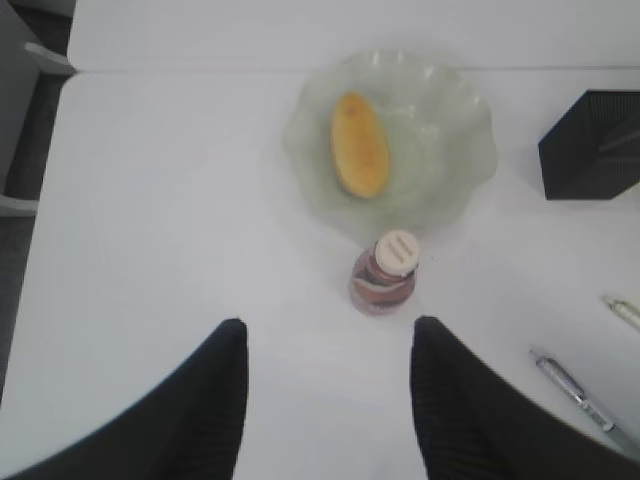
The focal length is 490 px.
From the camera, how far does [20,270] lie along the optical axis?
1.285 metres

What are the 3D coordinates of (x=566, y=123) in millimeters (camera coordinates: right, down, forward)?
(246, -100, 496)

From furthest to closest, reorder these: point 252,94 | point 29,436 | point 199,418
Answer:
point 252,94
point 29,436
point 199,418

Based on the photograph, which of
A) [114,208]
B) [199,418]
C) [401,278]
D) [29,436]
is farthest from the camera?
[114,208]

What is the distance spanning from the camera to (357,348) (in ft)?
1.608

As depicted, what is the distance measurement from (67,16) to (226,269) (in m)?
1.372

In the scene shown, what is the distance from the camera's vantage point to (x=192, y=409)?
3.12 inches

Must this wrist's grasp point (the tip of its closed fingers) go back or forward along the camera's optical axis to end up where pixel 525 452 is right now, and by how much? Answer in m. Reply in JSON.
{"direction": "back", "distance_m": 0.054}

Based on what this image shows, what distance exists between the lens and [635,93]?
46.5cm

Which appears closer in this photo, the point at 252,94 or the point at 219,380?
the point at 219,380

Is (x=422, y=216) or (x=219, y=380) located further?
(x=422, y=216)

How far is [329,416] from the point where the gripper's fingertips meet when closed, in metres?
0.382

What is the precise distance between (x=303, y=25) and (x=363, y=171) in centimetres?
24.5

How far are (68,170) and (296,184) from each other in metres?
0.257

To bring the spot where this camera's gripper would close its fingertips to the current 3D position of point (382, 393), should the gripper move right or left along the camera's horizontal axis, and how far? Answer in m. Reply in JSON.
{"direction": "right", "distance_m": 0.057}

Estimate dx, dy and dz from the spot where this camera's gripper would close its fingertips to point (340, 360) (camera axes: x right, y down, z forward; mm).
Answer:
(17, 104, 366)

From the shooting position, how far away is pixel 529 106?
1.896 feet

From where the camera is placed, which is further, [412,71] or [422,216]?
[412,71]

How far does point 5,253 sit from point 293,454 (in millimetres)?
1164

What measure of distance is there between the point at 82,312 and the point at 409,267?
0.349m

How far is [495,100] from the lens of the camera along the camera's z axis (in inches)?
22.86

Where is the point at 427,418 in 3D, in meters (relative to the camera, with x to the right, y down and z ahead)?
(0.023, 0.041, 0.105)

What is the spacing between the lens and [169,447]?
0.069 metres

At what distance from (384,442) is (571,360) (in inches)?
7.85

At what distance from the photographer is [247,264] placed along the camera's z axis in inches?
20.43

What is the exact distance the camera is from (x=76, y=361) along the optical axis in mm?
490

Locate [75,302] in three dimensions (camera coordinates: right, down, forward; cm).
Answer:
(-25.2, 8.2, 50.9)
